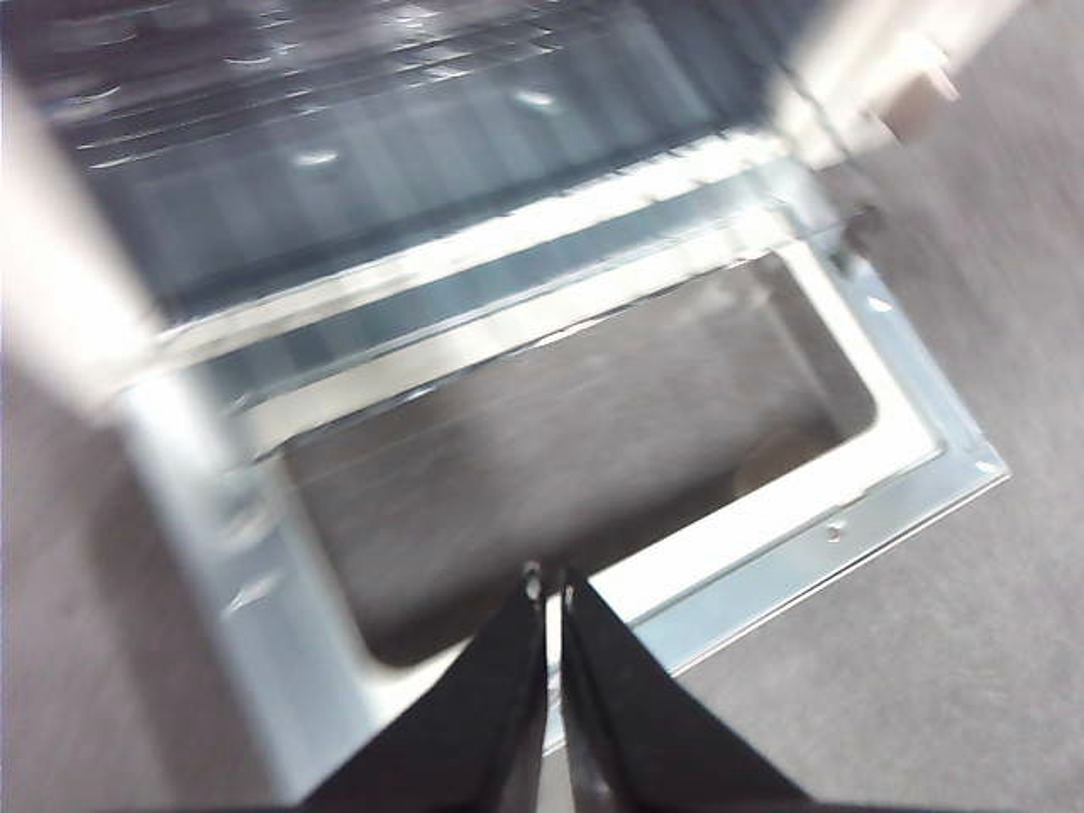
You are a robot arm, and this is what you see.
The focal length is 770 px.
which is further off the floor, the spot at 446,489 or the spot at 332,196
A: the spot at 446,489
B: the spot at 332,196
B
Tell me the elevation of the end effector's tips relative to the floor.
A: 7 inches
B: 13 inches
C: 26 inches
A
